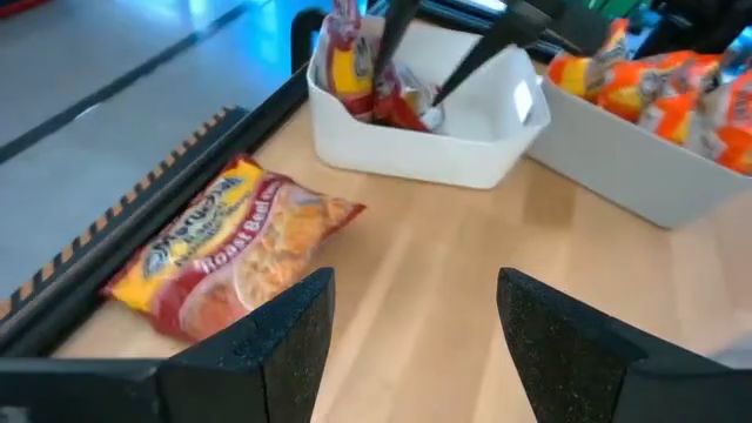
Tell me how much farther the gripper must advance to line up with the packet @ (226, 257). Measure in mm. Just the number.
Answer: 109
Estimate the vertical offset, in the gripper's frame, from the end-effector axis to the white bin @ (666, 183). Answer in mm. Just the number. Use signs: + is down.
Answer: 32
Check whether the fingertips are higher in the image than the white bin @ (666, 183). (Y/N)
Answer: N
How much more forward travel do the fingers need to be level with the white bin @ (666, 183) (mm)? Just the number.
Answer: 225
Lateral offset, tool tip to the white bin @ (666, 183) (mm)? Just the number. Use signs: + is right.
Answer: 242
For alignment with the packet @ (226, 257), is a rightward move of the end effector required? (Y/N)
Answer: N
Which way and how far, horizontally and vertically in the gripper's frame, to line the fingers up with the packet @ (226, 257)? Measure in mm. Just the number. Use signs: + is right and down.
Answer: -103, 47
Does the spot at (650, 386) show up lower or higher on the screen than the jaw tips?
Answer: lower
